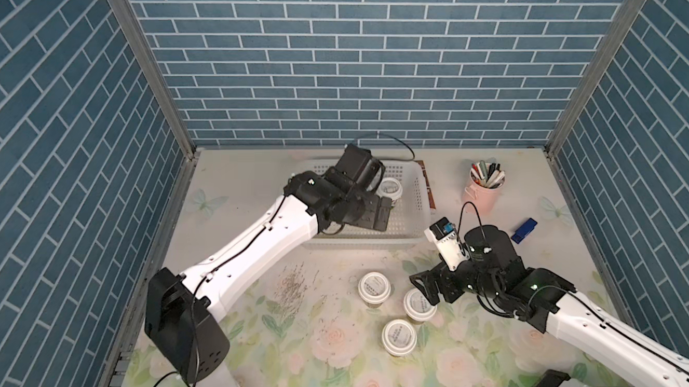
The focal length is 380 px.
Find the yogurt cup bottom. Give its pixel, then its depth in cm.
(399, 336), 79.3 cm
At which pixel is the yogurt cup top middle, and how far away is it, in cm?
(373, 289), 86.3 cm
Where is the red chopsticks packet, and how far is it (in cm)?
(431, 198), 109.1 cm
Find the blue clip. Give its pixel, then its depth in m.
(523, 231), 1.010 m
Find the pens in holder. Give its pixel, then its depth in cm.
(489, 175), 103.9 cm
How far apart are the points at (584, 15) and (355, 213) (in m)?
0.780
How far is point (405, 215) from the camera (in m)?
1.069
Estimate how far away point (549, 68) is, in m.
1.053
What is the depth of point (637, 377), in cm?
46.4
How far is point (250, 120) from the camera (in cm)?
118.3
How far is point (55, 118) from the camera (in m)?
0.711
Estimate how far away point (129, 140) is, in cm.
95.3
